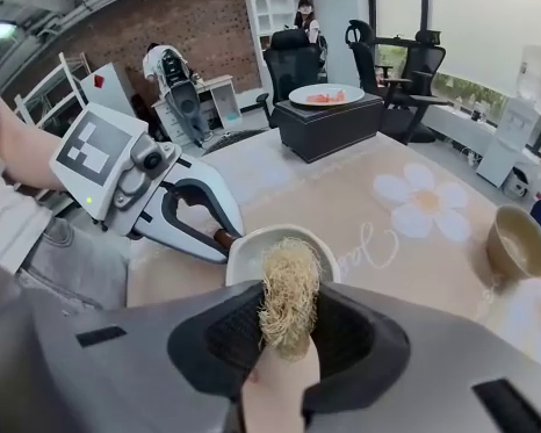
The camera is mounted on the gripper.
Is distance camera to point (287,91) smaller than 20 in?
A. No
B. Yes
A. No
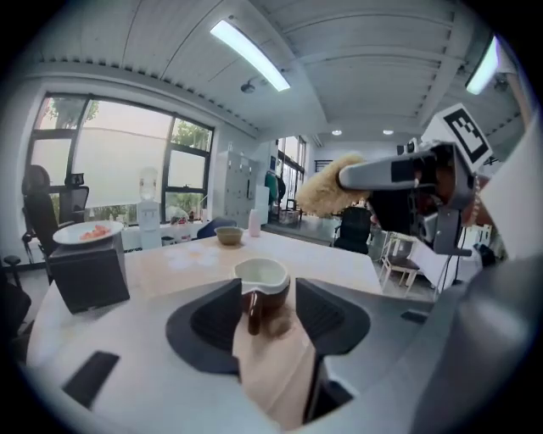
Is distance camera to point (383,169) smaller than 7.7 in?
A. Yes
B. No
A. Yes
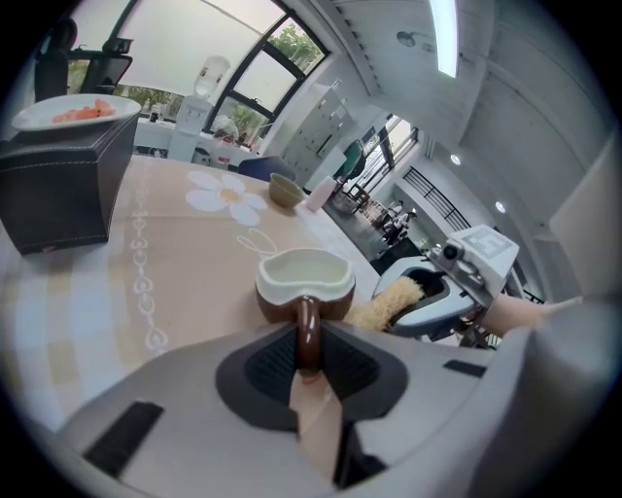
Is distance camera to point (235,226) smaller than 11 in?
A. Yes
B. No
A. Yes
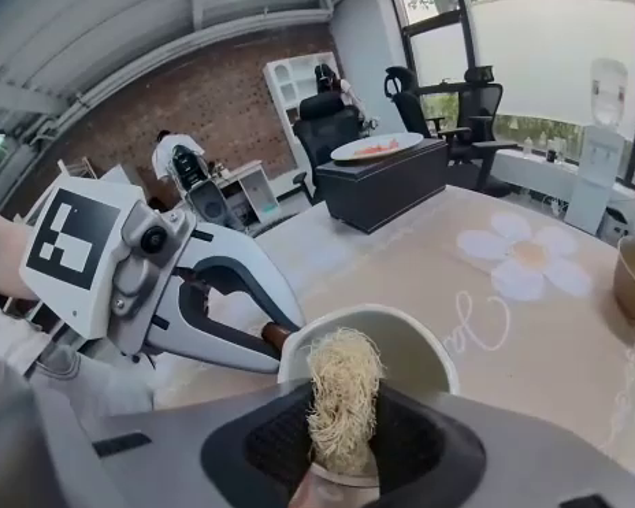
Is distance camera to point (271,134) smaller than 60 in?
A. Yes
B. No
B. No
